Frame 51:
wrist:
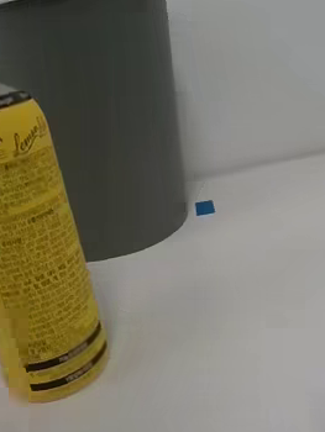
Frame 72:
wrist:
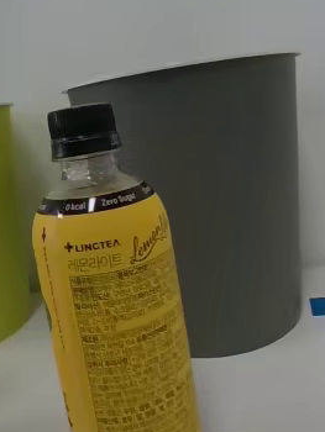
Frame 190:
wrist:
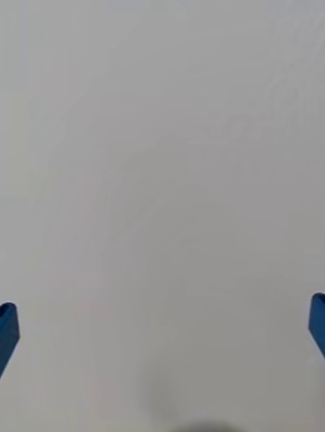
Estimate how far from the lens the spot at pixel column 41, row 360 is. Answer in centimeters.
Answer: 25.8
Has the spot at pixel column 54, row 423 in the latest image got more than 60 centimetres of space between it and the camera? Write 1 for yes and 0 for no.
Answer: 0
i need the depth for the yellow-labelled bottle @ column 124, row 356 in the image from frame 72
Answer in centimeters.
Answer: 20.9
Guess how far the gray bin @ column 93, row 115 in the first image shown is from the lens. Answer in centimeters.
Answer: 38.4
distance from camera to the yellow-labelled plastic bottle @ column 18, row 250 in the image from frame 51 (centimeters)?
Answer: 24.5
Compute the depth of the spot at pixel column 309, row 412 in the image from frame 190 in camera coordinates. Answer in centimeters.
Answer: 21.3
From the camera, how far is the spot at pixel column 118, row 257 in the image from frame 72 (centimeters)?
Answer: 20.0
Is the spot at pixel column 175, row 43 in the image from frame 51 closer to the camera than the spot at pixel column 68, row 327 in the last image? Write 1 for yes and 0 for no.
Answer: 0
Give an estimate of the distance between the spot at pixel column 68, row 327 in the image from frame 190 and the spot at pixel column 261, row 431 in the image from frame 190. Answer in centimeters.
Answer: 10.2
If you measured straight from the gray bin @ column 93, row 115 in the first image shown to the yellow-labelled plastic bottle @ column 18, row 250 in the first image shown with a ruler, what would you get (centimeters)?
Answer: 17.1
